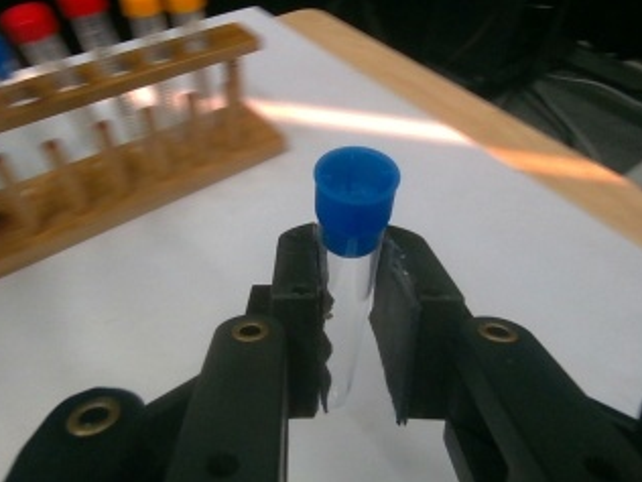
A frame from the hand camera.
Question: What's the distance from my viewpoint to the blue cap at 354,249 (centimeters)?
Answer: 7.7 cm

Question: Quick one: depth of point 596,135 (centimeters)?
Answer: 153.0 cm

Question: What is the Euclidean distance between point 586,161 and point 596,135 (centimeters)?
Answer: 133.3 cm

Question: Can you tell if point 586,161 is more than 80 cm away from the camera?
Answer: nope

